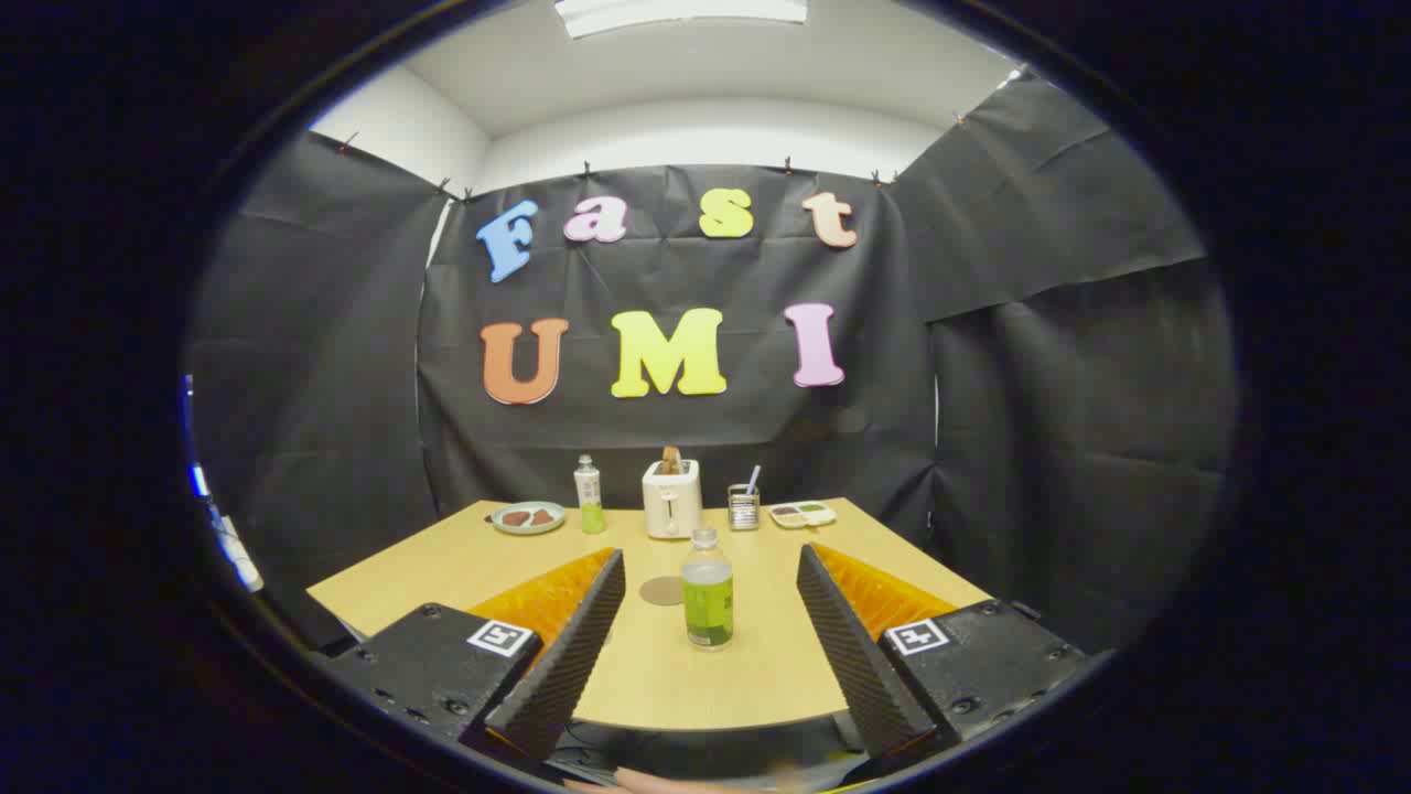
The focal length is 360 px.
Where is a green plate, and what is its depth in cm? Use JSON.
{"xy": [528, 517], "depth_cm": 79.3}
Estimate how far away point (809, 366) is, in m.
1.058
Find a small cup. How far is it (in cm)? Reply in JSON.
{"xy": [744, 508], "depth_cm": 79.7}
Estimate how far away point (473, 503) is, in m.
0.970
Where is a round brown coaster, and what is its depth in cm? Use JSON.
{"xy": [663, 591], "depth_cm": 51.2}
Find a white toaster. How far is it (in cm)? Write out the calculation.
Location: (671, 499)
Endpoints: (644, 501), (700, 497)
Apparent size = sqrt((700 - 644)**2 + (501 - 497)**2) = 56 px
Real size ~ 12.2 cm
Distance = focal length * real size / apparent size = 360 * 12.2 / 56 = 78.4 cm
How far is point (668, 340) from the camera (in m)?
1.056
